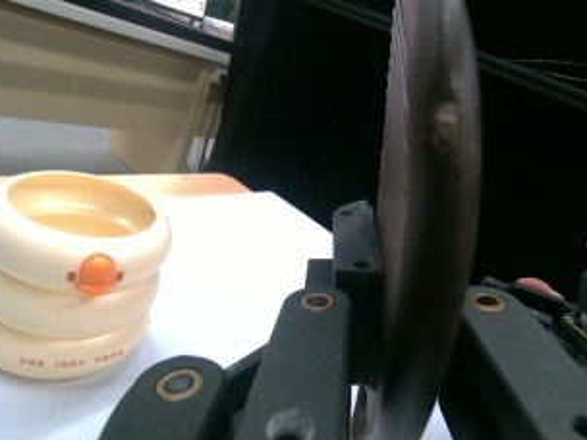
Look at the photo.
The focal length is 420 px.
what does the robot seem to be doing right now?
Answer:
it seems to be holding a dark, thin-edged object upright near a cream container.
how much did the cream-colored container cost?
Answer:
i can't tell its price from the photo.
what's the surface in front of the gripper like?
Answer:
a white tabletop or sheet
